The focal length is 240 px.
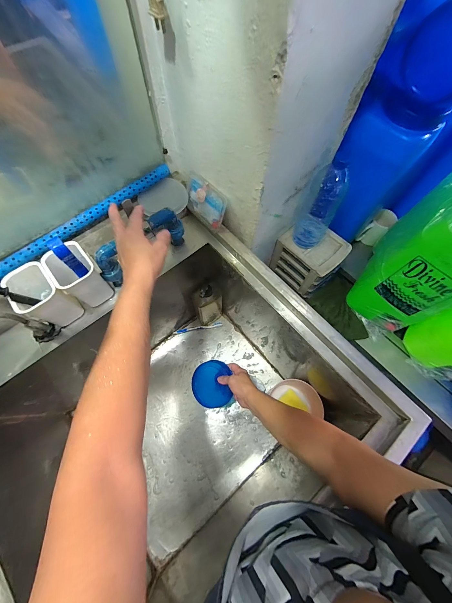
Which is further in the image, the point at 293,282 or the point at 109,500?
the point at 293,282

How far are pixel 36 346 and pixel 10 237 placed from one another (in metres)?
0.22

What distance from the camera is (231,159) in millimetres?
434

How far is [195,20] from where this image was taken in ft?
1.03

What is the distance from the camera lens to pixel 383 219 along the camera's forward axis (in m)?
0.81

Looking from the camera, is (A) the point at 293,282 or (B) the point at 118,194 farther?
(A) the point at 293,282

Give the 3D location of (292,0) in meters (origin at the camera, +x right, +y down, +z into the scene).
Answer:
(0.062, -0.279, 0.222)

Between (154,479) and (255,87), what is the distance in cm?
96.1

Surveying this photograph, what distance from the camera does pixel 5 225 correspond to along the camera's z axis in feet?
1.45

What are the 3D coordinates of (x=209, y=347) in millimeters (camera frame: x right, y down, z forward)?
(-63, 172, 890)

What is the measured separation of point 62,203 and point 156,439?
71.3cm

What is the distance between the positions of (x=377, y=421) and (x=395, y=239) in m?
0.41

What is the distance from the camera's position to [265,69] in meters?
0.28

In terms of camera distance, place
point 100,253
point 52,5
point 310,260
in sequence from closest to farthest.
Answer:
point 100,253, point 310,260, point 52,5

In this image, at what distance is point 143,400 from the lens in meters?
0.28

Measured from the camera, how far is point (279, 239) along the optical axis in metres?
0.69

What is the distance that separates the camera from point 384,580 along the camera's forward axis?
187 mm

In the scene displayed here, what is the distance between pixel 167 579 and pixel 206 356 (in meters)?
0.59

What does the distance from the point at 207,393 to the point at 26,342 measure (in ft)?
1.39

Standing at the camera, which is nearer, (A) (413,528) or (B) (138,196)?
(A) (413,528)

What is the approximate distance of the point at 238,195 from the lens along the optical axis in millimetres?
488

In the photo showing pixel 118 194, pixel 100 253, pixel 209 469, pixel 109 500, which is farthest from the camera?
pixel 209 469

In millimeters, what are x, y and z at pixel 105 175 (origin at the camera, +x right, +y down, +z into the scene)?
(-243, -252, 483)
